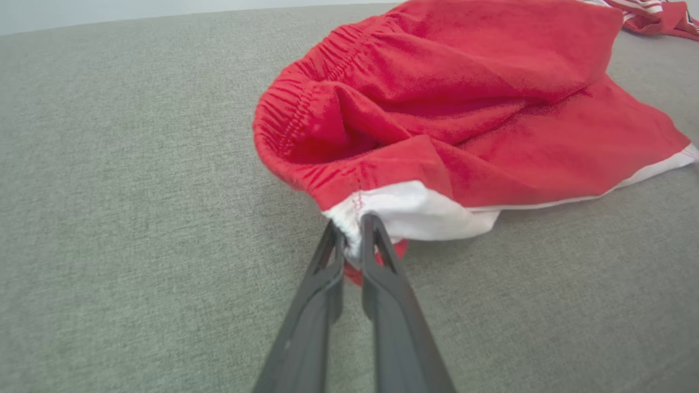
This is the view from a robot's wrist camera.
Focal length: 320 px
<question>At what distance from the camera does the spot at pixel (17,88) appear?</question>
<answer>about 8.7 inches</answer>
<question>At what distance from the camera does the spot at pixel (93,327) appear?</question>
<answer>about 4.7 inches</answer>
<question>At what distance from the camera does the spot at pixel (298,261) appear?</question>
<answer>about 5.7 inches</answer>
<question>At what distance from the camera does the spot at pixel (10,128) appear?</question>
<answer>about 7.4 inches</answer>
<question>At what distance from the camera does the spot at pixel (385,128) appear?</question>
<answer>about 5.8 inches</answer>
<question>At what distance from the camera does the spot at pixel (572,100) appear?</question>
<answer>about 9.0 inches</answer>
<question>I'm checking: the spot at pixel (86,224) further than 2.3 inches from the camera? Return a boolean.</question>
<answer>true</answer>
